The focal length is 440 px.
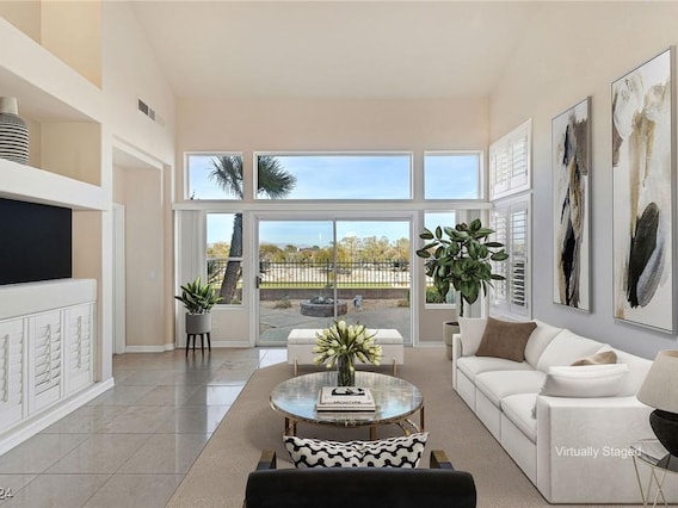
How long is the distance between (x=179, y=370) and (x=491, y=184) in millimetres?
5445

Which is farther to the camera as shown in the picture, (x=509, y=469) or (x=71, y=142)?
(x=71, y=142)

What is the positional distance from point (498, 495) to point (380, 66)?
576cm

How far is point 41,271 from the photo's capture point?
4364 mm

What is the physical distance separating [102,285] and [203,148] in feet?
10.5

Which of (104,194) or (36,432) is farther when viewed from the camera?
(104,194)

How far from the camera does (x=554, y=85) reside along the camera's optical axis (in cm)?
509

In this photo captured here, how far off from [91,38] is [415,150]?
4.78 metres

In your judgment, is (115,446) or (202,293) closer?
(115,446)

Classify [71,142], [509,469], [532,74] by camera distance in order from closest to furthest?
[509,469], [71,142], [532,74]

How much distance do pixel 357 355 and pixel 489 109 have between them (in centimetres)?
530

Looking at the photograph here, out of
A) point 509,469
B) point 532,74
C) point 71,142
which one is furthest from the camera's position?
point 532,74

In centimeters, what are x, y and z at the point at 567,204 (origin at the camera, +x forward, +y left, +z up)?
(472, -242, 52)

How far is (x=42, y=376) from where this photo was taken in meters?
3.88

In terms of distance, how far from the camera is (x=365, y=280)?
738 cm

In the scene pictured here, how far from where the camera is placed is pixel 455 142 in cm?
729

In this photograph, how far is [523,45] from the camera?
592 cm

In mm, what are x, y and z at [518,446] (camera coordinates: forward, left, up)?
(3102, -1252, -1346)

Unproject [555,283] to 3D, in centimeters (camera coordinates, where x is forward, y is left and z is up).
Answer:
(499, -242, -33)

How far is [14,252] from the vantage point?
13.1ft

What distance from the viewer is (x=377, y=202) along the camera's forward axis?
729 cm

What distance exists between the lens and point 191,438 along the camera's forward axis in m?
3.64

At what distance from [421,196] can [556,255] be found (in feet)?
9.04
